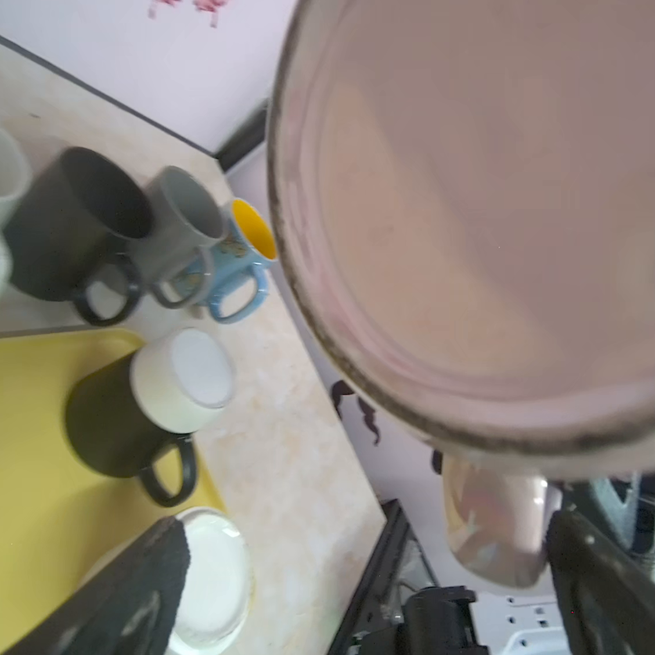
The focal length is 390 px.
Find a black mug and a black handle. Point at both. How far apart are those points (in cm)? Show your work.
Black mug: at (83, 212), depth ≈ 28.2 cm
Black handle: at (168, 500), depth ≈ 30.4 cm
Difference across the image ≈ 21.1 cm
Depth difference = 30.4 − 28.2 = 2.2 cm
Straight-line distance = √(difference across the image² + depth difference²) = √(21.1² + 2.2²) = 21.2 cm
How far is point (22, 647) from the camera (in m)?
0.060
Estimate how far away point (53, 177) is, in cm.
27.9
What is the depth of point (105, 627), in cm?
7.2
